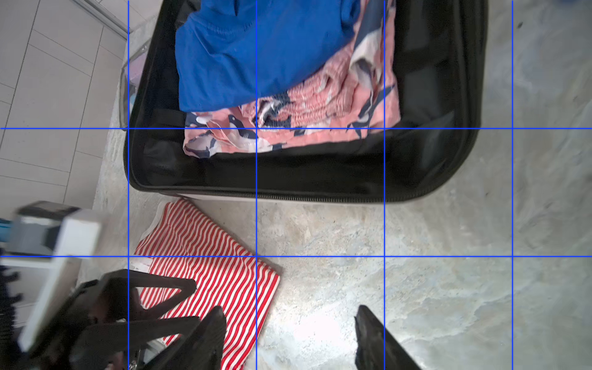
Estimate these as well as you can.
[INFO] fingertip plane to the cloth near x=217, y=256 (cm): 20
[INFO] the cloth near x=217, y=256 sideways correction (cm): 11 to the left
